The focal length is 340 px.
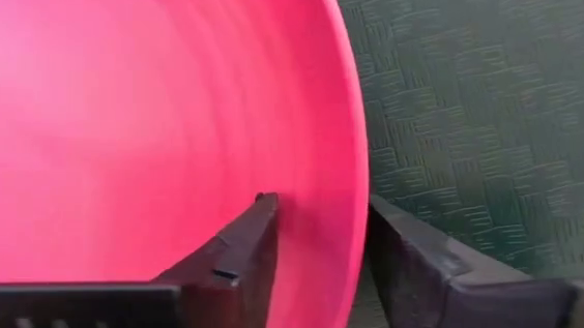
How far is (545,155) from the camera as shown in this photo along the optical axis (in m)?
0.112

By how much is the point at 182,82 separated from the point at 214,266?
0.083m

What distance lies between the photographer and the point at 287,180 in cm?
11.0

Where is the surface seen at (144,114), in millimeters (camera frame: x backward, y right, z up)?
(-125, -55, 19)

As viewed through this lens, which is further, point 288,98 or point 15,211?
point 15,211

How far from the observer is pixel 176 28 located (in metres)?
0.122

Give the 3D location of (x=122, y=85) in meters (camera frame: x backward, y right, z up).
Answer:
(-0.126, -0.064, 0.030)

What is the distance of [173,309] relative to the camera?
33mm

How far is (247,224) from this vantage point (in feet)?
0.264

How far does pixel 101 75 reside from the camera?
0.127 meters

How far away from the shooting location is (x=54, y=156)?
130mm

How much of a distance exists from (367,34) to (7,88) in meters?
0.140

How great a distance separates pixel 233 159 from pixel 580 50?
0.412ft

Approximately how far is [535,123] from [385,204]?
65mm

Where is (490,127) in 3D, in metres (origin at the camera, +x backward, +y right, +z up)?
(-0.115, 0.069, 0.013)

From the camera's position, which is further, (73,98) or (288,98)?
(73,98)

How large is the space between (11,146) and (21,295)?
0.428 ft

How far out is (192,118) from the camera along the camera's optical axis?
12.2 cm

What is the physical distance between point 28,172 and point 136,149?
46 mm

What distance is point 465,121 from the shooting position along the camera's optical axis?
11.6cm
